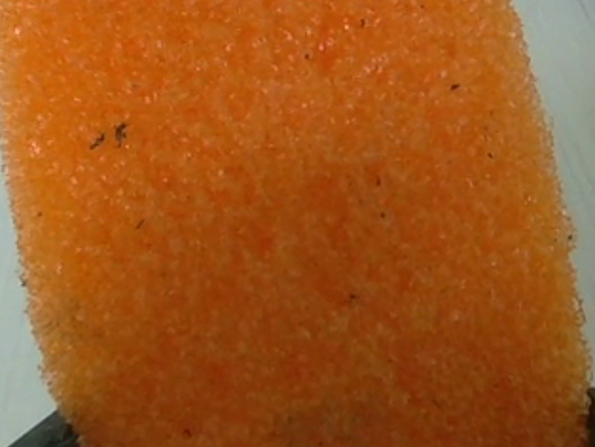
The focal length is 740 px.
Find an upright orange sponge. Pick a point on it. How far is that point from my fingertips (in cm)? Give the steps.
Where the fingertips would meet: at (341, 432), depth ~ 9.5 cm
Upright orange sponge: at (300, 218), depth ~ 8.7 cm
Forward = object depth - fingertip depth = 8.7 - 9.5 = -0.8 cm
Right of the fingertips ~ -0.5 cm
Down from the fingertips ~ -2.8 cm
Straight-line distance = sqrt(forward**2 + right**2 + down**2) = sqrt((-0.8)**2 + (-0.5)**2 + (-2.8)**2) = 3.0 cm
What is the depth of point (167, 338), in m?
0.085
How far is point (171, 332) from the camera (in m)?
0.085
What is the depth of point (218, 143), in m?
0.089
